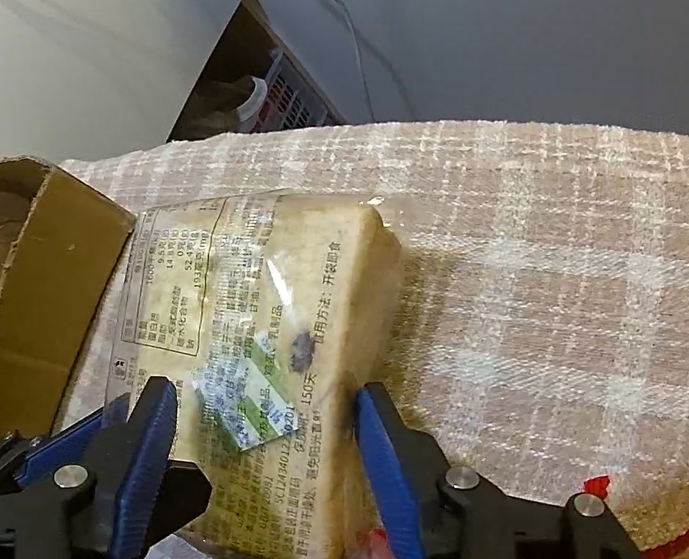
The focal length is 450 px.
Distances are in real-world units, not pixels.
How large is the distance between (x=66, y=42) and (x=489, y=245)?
46.0 centimetres

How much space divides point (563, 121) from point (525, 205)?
0.627 meters

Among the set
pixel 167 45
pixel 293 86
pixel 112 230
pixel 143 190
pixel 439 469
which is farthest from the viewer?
pixel 293 86

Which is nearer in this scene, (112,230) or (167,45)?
(112,230)

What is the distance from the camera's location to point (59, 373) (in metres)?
0.210

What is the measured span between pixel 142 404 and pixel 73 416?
15.7 centimetres

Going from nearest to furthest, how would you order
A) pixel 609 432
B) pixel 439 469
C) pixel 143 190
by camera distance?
1. pixel 439 469
2. pixel 609 432
3. pixel 143 190

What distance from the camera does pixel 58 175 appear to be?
19.2cm

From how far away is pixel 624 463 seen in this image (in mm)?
103

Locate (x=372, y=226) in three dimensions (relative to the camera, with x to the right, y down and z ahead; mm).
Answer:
(8, -14, 120)

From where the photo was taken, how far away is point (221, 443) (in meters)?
0.114

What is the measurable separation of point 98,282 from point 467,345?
0.197 meters

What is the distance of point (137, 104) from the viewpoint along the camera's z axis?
0.453m

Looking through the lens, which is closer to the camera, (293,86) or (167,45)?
(167,45)

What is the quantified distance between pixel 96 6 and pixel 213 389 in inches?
18.87

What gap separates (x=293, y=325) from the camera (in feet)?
0.378

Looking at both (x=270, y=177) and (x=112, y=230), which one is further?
(x=112, y=230)

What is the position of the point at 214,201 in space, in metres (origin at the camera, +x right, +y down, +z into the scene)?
(-0.040, -0.025, 0.136)

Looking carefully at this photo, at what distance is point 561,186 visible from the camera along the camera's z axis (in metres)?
0.140

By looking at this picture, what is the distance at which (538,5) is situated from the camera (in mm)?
457

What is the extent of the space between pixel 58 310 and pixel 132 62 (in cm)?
36.5

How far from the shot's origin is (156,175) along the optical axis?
0.810 ft

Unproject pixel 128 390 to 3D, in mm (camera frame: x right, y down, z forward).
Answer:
(-67, 35, 126)
